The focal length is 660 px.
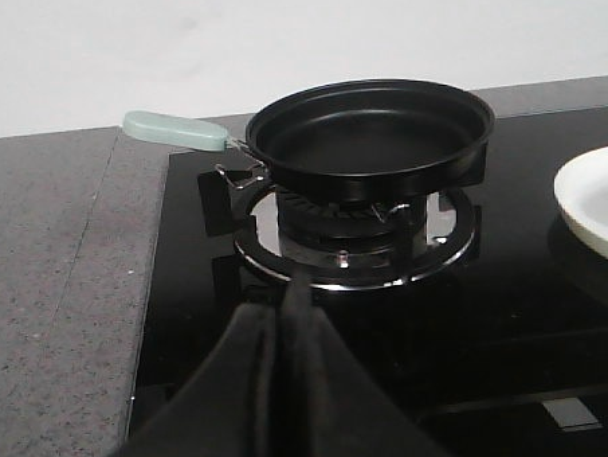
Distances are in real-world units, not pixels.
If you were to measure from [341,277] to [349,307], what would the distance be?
0.067 ft

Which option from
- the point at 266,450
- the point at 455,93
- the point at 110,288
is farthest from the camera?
the point at 455,93

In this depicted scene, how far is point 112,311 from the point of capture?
1.418 feet

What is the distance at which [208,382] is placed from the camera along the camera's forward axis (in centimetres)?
9.0

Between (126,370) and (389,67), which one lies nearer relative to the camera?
(126,370)

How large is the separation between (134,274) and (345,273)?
15.3 centimetres

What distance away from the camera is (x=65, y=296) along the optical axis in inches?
17.66

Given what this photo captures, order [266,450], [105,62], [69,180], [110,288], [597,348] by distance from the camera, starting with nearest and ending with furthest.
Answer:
[266,450], [597,348], [110,288], [69,180], [105,62]

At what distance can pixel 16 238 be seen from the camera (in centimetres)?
52.2

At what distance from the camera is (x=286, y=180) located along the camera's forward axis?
409 millimetres

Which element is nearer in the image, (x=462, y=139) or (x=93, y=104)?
(x=462, y=139)

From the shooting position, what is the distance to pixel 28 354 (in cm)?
39.9

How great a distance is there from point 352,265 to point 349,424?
356 millimetres

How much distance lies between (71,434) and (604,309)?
1.005 ft

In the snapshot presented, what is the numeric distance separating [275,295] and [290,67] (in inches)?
13.93

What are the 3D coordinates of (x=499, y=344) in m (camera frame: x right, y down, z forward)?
(0.109, 0.065, 0.375)

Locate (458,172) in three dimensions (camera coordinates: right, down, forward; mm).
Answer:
(93, -34, 400)

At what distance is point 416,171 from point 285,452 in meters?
0.30

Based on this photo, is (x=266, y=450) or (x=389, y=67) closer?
(x=266, y=450)

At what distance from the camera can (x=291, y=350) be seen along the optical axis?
0.11m

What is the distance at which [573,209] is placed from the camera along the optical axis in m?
0.46

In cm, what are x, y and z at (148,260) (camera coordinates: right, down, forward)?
(-11.5, 2.3, 48.4)

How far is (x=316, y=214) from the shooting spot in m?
0.45
